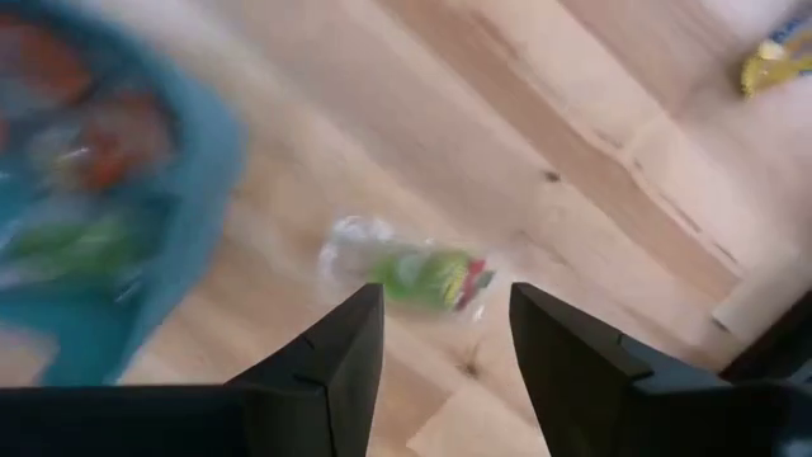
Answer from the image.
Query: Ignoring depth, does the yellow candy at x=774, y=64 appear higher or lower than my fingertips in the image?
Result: Higher
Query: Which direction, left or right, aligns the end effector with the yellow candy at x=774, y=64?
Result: Right
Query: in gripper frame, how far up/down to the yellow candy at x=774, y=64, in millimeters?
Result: Up: 60mm
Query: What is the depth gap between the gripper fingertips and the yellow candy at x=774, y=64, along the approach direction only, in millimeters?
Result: 72mm
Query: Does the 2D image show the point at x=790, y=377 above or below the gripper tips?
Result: Below
